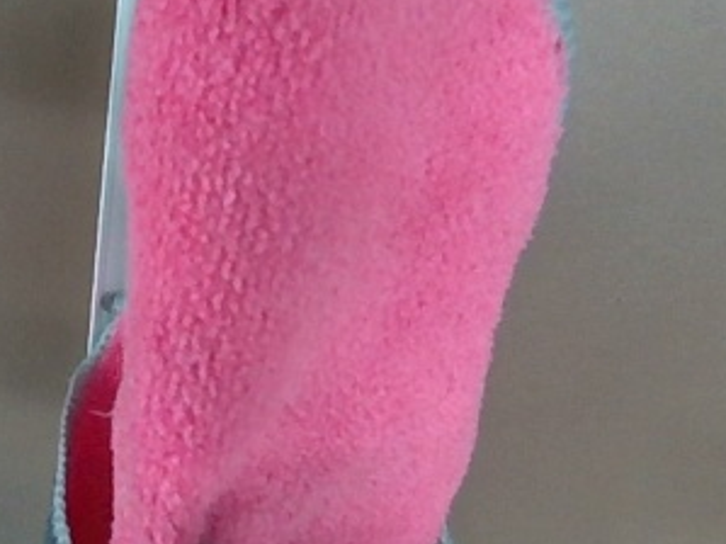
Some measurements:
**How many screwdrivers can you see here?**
There are no screwdrivers in view.

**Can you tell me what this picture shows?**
A fuzzy pink piece of fabric with grayish-blue edging hangs in front of a plain grayish-brown background, with a thin pale strip behind its left side.

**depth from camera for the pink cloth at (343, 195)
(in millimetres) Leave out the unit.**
156

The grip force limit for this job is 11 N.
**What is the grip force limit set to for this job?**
11 N

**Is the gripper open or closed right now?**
Can't tell; no gripper is visible.

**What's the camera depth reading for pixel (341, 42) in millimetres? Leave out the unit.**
149

